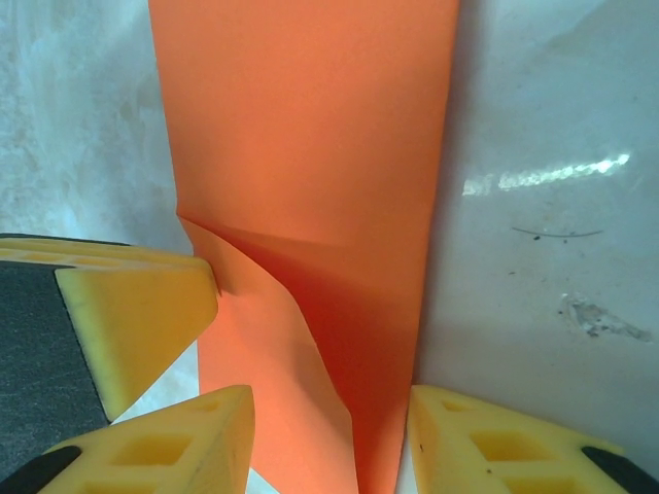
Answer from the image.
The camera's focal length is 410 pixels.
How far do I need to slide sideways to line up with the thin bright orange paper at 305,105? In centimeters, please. 0.6 left
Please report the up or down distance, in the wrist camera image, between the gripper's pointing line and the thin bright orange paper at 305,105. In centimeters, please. 6.2 up
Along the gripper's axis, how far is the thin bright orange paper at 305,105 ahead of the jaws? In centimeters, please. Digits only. 3.3
